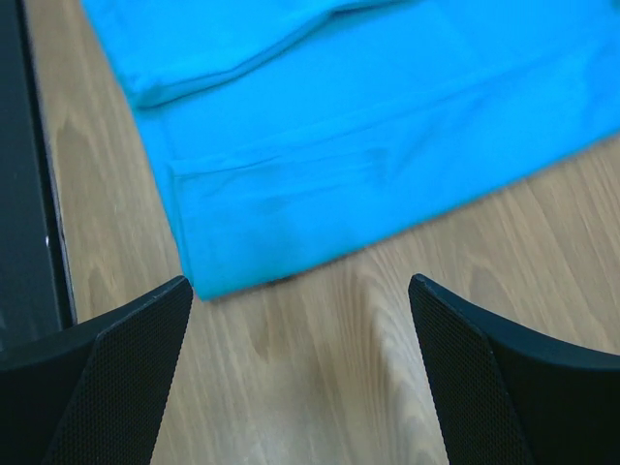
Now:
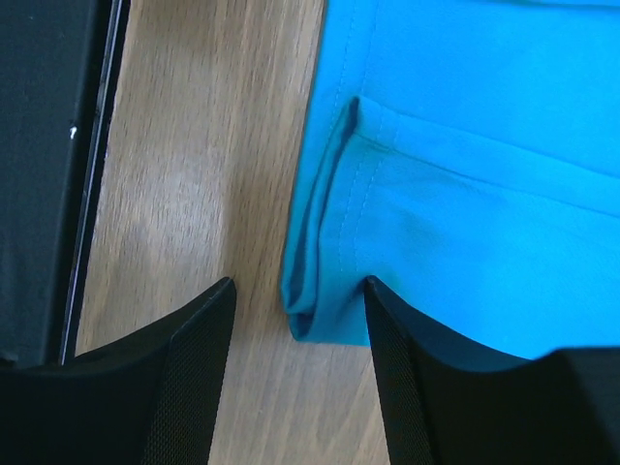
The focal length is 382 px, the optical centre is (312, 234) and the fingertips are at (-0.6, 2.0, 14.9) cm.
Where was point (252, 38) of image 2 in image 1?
[114, 157]
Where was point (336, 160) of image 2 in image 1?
[174, 193]
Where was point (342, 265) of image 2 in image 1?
[203, 246]
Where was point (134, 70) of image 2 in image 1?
[65, 196]
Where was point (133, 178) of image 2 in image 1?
[83, 246]
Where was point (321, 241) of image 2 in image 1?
[185, 238]
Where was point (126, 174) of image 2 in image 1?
[79, 246]
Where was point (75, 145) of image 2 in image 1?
[49, 245]
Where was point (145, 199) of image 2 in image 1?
[93, 254]
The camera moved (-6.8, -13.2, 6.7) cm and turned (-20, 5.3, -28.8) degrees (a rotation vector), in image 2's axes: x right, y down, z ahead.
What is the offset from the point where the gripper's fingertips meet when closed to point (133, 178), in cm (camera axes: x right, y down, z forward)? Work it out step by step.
Same point in image 1: (83, 246)
Lens distortion: small
Without the rotation = (83, 246) rotated by (20, -5.3, 28.8) degrees = (67, -36)
Disparity in y = -36 - 178 = -214 px
Pixels from centre = -36 - 234 = -270 px
Depth = (focal length · move down - pixels from centre · move ahead) / disparity = (382 · (-13.2) - (-270) · 6.7) / (-214) = (-5042.4 - (-1809)) / (-214) = -3233.4 / (-214) = 15.1 cm
Right of the camera = (x - centre x) · depth / focal length = (133 - 312) · 15.1 / 382 = -7.1 cm
Down from the camera = (y - centre y) · depth / focal length = (178 - 234) · 15.1 / 382 = -2.2 cm
From the fingertips = (right, down, depth) - fingertips = (-7.1, -2.2, 15.1) - (-0.6, 2.0, 14.9) = (-6.5, -4.2, 0.2) cm
If I closed now, would that point be between the fingertips? no
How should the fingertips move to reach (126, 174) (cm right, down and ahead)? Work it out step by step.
Same point in image 1: (79, 246)
Lens distortion: small
Without the rotation = (79, 246) rotated by (20, -5.3, 28.8) degrees = (62, -39)
Disparity in y = -39 - 174 = -213 px
Pixels from centre = -39 - 234 = -273 px
Depth = (focal length · move down - pixels from centre · move ahead) / disparity = (382 · (-13.2) - (-273) · 6.7) / (-213) = (-5042.4 - (-1829.1)) / (-213) = -3213.3 / (-213) = 15.1 cm
Right of the camera = (x - centre x) · depth / focal length = (126 - 312) · 15.1 / 382 = -7.4 cm
Down from the camera = (y - centre y) · depth / focal length = (174 - 234) · 15.1 / 382 = -2.4 cm
From the fingertips = (right, down, depth) - fingertips = (-7.4, -2.4, 15.1) - (-0.6, 2.0, 14.9) = (-6.8, -4.4, 0.2) cm
If I closed now, would that point be between the fingertips? no
